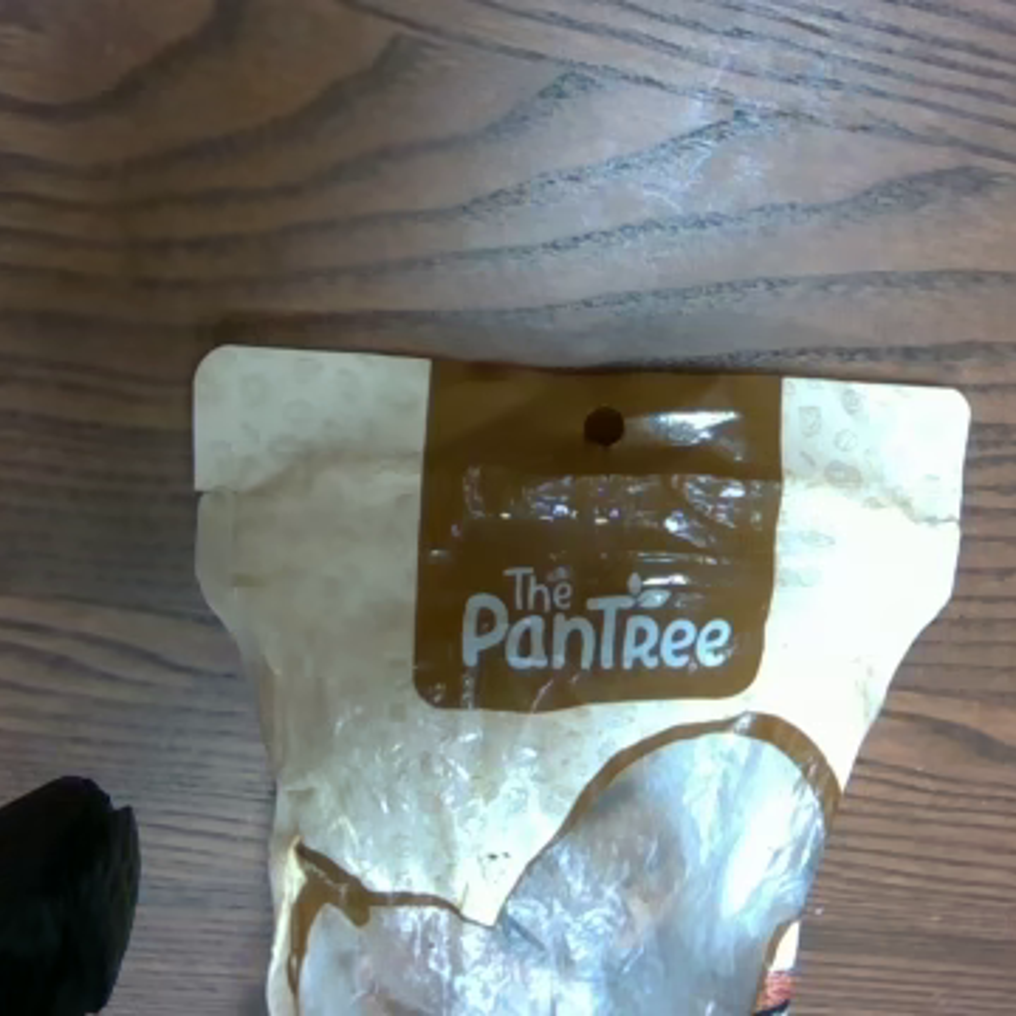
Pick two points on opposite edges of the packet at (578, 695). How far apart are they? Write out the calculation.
True size ≈ 13.3 cm
Endpoints: (258, 681), (876, 709)
Size in the image = sqrt((876 - 258)^2 + (709 - 681)^2) = 619 px
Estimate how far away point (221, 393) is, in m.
0.172
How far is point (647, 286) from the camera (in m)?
0.184
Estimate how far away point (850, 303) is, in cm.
19.0
